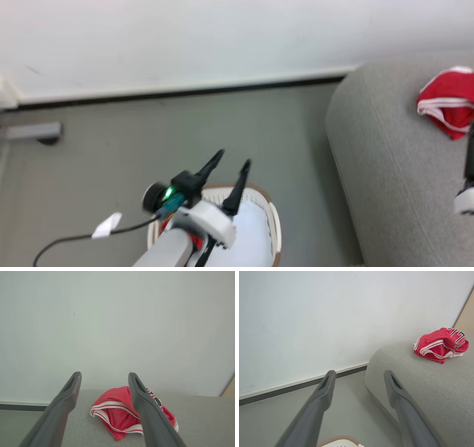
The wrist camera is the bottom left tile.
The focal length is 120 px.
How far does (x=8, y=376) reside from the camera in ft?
1.814

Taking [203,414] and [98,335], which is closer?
[203,414]

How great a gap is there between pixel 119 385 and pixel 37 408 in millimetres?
520

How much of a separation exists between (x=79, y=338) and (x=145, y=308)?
374mm

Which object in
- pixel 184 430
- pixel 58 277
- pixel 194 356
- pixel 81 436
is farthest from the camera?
pixel 194 356

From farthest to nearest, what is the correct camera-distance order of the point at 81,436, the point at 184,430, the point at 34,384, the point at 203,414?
the point at 34,384 > the point at 203,414 > the point at 184,430 > the point at 81,436

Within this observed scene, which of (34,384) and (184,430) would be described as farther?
(34,384)

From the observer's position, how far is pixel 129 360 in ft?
2.393

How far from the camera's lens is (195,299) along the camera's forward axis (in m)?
0.706

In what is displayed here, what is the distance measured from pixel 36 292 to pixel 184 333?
0.803 m

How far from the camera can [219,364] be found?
3.154 ft

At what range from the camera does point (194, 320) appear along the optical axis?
75.6 cm

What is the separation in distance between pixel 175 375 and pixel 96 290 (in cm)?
72.9

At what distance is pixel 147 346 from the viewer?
2.392 feet

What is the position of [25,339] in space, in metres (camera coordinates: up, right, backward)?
(0.094, -0.431, -0.528)

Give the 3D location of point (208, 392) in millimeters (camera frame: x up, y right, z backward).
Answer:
(-294, 792, -1072)

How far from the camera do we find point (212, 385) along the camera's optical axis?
1.048m

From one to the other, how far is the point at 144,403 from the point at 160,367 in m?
0.780

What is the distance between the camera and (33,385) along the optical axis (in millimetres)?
607

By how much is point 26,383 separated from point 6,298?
40.5 centimetres

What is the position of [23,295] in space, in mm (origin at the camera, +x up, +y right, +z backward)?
(267, -393, -476)

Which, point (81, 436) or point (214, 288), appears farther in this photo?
point (214, 288)

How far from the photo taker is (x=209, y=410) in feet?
1.491
